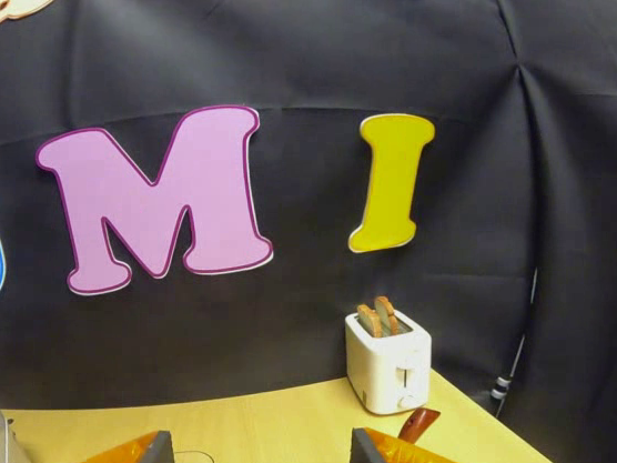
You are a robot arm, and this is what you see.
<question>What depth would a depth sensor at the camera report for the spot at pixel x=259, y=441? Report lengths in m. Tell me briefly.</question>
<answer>Maybe 0.517 m.</answer>
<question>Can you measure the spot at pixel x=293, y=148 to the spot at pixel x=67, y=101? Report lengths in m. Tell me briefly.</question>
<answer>Just about 0.381 m.</answer>
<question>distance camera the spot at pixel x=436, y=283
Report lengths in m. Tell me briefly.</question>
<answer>Depth: 0.737 m.</answer>
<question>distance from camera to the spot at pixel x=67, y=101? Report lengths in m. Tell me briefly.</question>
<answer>Maybe 0.434 m.</answer>
